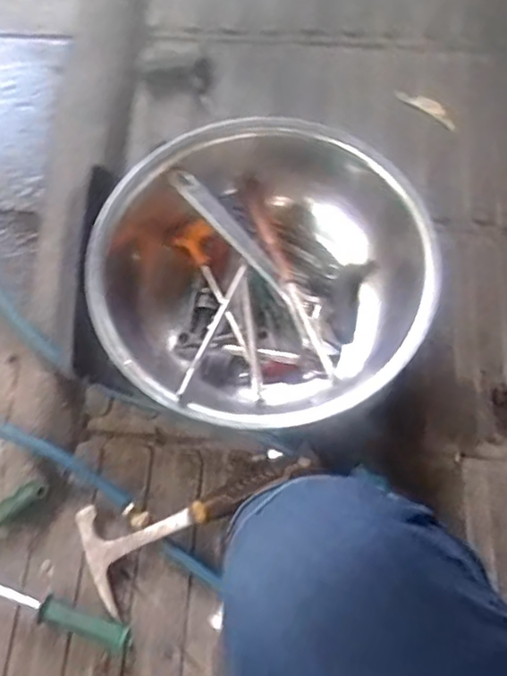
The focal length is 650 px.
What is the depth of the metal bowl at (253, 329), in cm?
77.3
